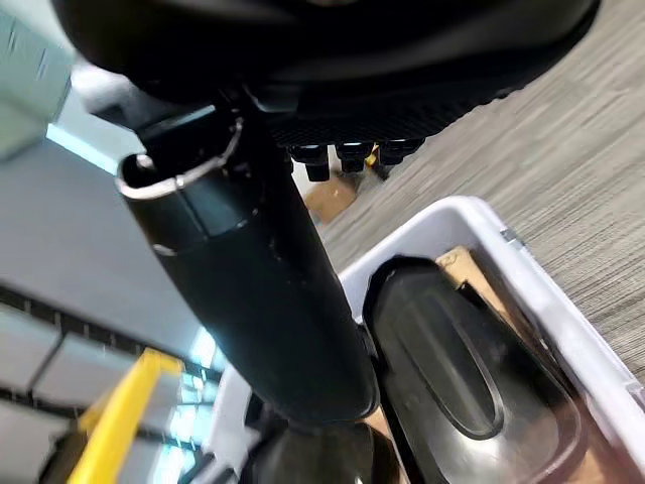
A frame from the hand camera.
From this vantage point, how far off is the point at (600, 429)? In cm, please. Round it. approximately 20 centimeters
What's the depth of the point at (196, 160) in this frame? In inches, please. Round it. approximately 2 inches
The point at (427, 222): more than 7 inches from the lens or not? yep
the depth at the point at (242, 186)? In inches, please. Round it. approximately 2 inches
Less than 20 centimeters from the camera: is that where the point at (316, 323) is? yep
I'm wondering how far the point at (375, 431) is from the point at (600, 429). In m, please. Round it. approximately 0.21 meters
